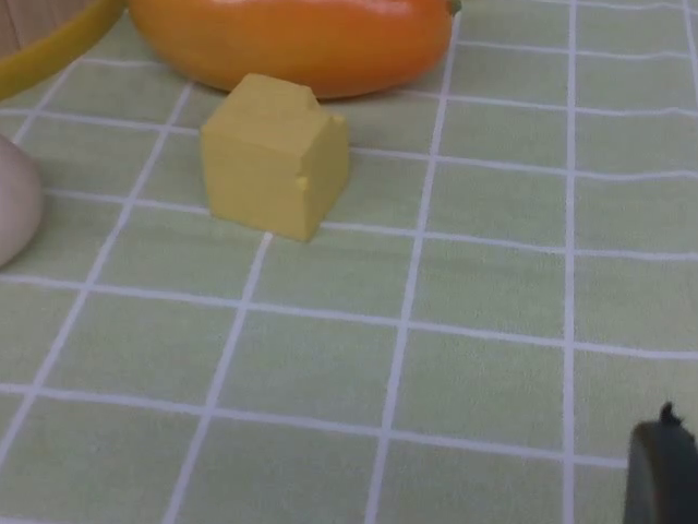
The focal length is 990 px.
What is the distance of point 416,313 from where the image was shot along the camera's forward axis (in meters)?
0.290

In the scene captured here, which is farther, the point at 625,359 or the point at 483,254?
the point at 483,254

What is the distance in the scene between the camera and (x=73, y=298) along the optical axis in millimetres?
297

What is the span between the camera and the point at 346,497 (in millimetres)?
246

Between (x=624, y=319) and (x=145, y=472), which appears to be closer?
(x=145, y=472)

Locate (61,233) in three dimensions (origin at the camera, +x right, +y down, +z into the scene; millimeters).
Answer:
(-91, -9, 317)

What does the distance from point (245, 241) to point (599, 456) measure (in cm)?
12.8

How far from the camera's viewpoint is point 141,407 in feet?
0.877

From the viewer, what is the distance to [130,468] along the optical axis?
25.4 centimetres

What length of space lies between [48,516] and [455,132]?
0.190 meters

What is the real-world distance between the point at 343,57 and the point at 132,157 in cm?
8.1

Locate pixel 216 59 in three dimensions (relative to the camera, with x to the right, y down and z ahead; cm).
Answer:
(-4.6, -7.1, 34.7)

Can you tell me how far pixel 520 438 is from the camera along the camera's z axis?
257 mm

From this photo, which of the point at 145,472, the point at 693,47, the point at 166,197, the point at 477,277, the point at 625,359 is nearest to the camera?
the point at 145,472

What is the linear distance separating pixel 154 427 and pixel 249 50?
141 millimetres

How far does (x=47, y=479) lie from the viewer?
25.2 centimetres

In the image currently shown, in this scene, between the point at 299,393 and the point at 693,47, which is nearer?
the point at 299,393

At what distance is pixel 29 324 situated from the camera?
0.290 m

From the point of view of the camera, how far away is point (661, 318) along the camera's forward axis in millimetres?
287

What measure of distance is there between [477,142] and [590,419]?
0.124 m

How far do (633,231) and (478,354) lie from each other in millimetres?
74

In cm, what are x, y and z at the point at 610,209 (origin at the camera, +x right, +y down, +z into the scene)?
(8.6, -1.7, 32.2)

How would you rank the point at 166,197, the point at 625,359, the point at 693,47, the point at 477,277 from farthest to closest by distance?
the point at 693,47, the point at 166,197, the point at 477,277, the point at 625,359
